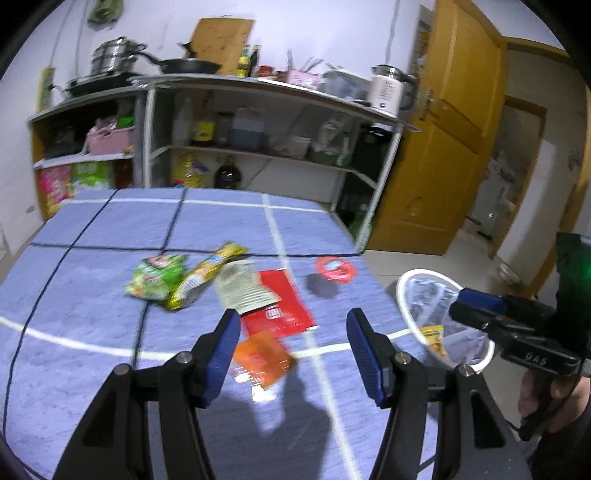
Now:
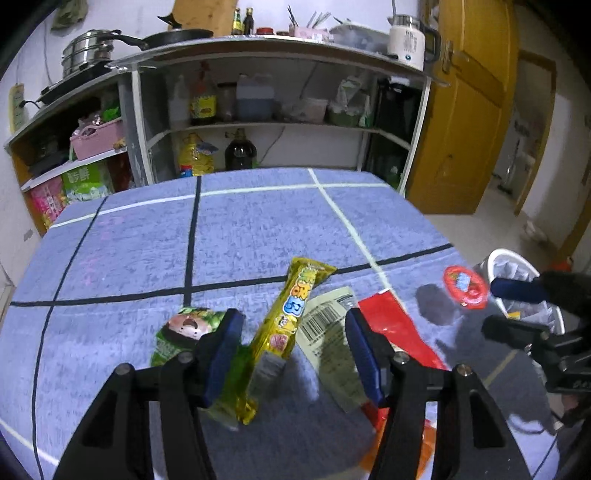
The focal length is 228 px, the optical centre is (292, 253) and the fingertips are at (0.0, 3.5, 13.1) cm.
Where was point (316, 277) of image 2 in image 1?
[235, 250]
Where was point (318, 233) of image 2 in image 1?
[252, 234]
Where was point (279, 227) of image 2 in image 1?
[227, 227]
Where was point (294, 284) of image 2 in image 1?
[219, 250]
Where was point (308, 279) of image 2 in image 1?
[229, 249]
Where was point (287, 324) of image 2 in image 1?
[209, 265]
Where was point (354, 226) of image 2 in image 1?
[280, 233]
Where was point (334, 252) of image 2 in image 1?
[257, 245]
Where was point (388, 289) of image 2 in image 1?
[284, 268]
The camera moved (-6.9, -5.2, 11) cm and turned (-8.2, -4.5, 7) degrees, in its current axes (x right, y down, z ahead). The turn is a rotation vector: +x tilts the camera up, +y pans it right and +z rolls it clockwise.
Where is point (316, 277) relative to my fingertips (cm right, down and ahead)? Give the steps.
In image 1: (235, 250)
Lens distortion: small
Without the rotation = (235, 250) rotated by (8.2, 4.5, -7) degrees = (251, 223)
Parallax in x = 251 - 316 = -65 px
Pixels from centre = 251 - 292 = -41 px
Depth = (focal length · move right - pixels from centre · move ahead) / parallax = (228 · (-6.9) - (-41) · 11) / (-65) = (-1573.2 - (-451)) / (-65) = -1122.2 / (-65) = 17.3 cm
Right of the camera = (x - centre x) · depth / focal length = (316 - 292) · 17.3 / 228 = 1.8 cm
Down from the camera = (y - centre y) · depth / focal length = (277 - 253) · 17.3 / 228 = 1.8 cm
Offset = (right, down, depth) - fingertips = (1.8, 1.8, 17.3) - (0.0, 3.5, 13.1) = (1.8, -1.7, 4.2) cm
Between the fingers? no
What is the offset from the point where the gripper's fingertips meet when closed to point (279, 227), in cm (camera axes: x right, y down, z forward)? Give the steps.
In image 1: (227, 227)
Lens distortion: too large to triangulate
Estimated depth ≈ 23.6 cm
Right of the camera = (x - centre x) · depth / focal length = (279 - 292) · 23.6 / 228 = -1.3 cm
Down from the camera = (y - centre y) · depth / focal length = (227 - 253) · 23.6 / 228 = -2.7 cm
Offset = (right, down, depth) - fingertips = (-1.3, -2.7, 23.6) - (0.0, 3.5, 13.1) = (-1.3, -6.2, 10.5) cm
Between the fingers? no
